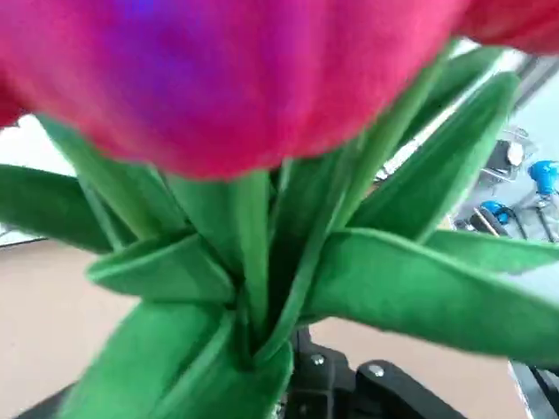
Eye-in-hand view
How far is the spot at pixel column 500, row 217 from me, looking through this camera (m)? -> 1.57 meters
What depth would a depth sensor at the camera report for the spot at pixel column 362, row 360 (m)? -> 0.65 meters
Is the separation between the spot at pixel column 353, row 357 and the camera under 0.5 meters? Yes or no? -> No
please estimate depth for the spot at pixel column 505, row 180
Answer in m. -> 1.54 meters
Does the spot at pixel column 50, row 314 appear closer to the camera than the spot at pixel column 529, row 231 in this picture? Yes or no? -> Yes
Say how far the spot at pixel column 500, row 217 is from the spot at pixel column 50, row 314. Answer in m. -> 1.74 meters
